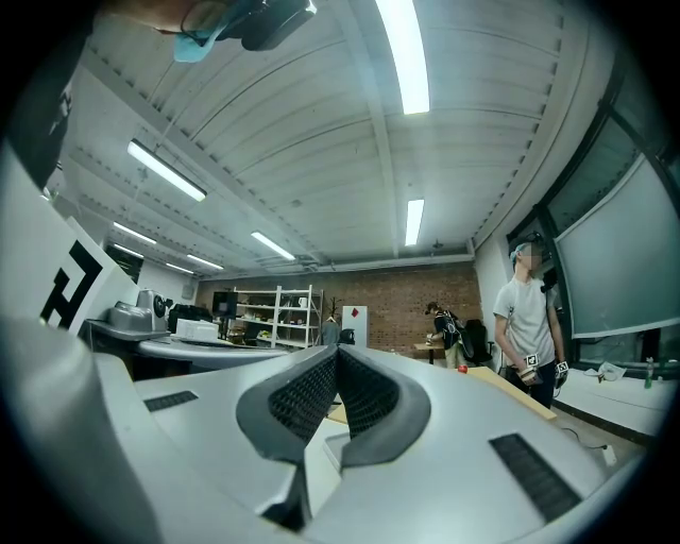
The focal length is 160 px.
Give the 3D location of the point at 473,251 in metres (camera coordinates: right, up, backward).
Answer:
(2.838, 0.362, -2.875)

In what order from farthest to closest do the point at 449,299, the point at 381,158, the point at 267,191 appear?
the point at 449,299 → the point at 267,191 → the point at 381,158

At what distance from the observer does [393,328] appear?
336.0 cm

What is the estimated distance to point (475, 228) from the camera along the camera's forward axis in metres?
2.59

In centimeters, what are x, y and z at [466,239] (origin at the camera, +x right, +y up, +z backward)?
(278.5, 63.1, -300.2)

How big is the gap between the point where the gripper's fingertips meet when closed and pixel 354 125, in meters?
1.77

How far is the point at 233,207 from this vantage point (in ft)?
7.69

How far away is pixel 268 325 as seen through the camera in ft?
13.45

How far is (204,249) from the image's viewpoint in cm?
394.8

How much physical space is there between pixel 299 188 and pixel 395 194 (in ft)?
4.36

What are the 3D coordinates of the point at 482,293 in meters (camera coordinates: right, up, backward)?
(3.080, -0.555, -2.808)

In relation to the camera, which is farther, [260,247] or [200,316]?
[260,247]

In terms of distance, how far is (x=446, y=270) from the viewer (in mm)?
3360

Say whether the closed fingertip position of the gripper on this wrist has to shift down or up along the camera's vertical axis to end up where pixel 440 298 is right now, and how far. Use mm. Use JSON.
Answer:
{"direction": "down", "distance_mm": 610}

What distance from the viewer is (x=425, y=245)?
3451 millimetres

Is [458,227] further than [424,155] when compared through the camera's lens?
Yes

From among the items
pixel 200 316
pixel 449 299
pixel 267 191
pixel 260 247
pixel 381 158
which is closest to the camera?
pixel 381 158

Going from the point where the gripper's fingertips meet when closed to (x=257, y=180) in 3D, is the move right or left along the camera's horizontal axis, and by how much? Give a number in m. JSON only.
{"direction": "left", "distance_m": 1.085}

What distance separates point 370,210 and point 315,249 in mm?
1806

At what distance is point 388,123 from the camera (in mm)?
1163

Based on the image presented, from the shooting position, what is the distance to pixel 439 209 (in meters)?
2.25

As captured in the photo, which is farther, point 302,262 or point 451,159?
point 302,262

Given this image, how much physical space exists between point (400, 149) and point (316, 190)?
1.17 metres

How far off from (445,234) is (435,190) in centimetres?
137.2

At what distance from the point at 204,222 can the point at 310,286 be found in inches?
106.86

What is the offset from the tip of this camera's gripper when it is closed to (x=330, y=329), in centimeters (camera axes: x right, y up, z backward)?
(-19.3, -123.1, -312.0)

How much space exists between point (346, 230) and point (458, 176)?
2005 mm
